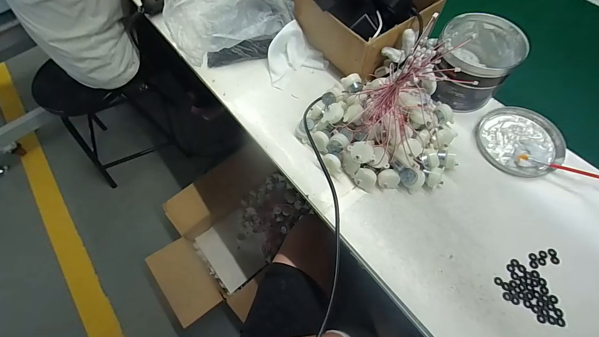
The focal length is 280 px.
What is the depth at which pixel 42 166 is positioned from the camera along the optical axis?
121.2 cm

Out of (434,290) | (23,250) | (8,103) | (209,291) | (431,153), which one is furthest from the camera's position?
(8,103)

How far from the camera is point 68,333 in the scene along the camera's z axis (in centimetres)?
110.4

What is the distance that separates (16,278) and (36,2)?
104.6 cm

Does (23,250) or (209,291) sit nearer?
(209,291)

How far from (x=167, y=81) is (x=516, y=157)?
1.24 meters

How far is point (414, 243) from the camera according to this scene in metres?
0.40

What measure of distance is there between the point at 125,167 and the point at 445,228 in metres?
1.31

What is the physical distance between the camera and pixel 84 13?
71.3 centimetres

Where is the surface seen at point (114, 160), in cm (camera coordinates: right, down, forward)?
(-80.7, -3.3, 122.2)

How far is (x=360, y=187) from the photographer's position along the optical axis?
0.44 meters

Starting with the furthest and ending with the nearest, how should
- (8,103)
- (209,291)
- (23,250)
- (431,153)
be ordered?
1. (8,103)
2. (23,250)
3. (209,291)
4. (431,153)

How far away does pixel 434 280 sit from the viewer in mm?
383

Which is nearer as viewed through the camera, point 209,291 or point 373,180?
point 373,180

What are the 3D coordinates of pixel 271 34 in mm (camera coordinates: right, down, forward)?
(-54, -257, 539)

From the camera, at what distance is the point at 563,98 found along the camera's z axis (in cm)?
66.1

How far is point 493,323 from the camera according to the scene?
360 millimetres

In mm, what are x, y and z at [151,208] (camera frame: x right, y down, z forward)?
(-713, 193, 1351)

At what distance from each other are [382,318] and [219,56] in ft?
2.04

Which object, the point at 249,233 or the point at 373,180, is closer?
the point at 373,180

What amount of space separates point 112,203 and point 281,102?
113.0 cm

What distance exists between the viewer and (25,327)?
3.424 feet

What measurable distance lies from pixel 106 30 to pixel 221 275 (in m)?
0.83
